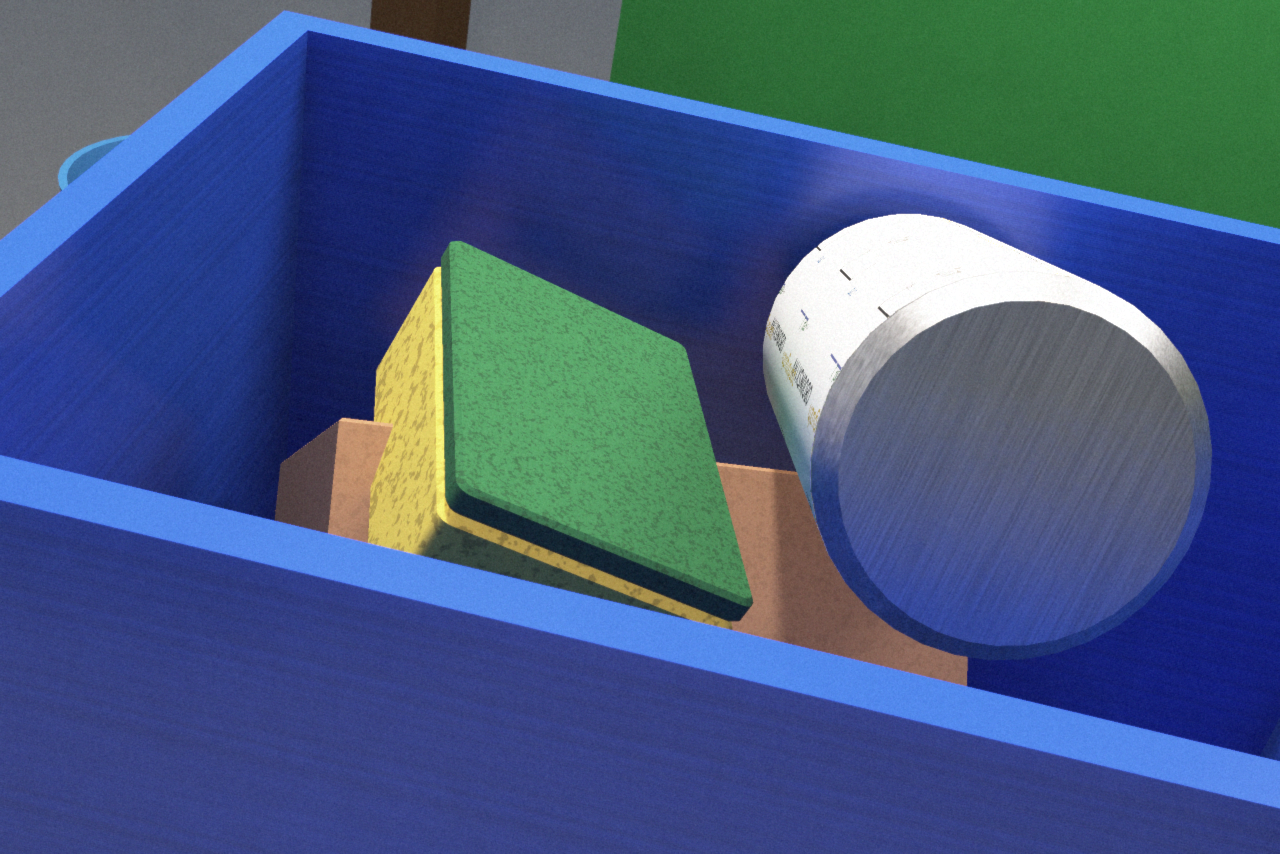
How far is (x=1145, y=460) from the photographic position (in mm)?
255

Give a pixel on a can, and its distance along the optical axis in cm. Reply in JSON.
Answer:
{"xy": [984, 437], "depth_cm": 25.4}

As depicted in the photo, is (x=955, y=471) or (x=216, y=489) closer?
(x=955, y=471)

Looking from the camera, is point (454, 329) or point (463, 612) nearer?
point (463, 612)

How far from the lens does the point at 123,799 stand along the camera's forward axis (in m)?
0.238

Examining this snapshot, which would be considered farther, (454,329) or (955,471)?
(454,329)

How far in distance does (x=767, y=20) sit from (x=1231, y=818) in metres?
0.744

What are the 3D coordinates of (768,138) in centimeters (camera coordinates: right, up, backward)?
(3.0, 6.7, -36.8)

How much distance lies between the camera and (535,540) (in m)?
0.270

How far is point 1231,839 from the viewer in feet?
0.673

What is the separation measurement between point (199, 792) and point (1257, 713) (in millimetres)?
305

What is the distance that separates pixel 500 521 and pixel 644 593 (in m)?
0.031

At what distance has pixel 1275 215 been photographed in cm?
75.9

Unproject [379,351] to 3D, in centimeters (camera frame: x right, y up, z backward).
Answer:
(-6.9, 2.0, -41.6)

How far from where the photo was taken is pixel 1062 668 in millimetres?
432

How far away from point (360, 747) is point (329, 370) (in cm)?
21.2

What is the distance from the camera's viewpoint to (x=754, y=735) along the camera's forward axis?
0.689 feet

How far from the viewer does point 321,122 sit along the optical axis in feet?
1.263
